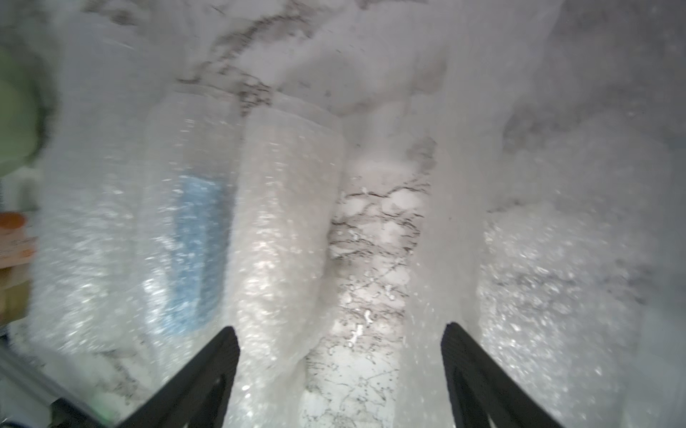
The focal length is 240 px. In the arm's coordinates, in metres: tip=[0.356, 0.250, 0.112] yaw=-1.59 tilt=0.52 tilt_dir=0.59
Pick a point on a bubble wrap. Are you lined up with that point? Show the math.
Bubble wrap: pixel (294, 149)
Going straight down, the gripper lands at: (375, 267)
Gap right in the image: about -0.041 m
Gap up in the image: about 0.081 m
Image right, in the arm's axes = (cos(yaw), sin(yaw)) = (cos(-1.59), sin(-1.59)) = (-0.019, -1.000)
Image up, in the arm's axes = (-sin(yaw), cos(yaw)) = (1.000, -0.019)
Move = gap right * image right + gap up * image up = -0.041 * (-0.019, -1.000) + 0.081 * (1.000, -0.019) = (0.082, 0.039) m
Target = tip + move = (0.356, 0.250) + (0.082, 0.039) = (0.438, 0.289) m
Length of the move = sqrt(0.082^2 + 0.039^2) = 0.091 m
Lined up (within 0.02 m)? 0.091 >= 0.02, so no
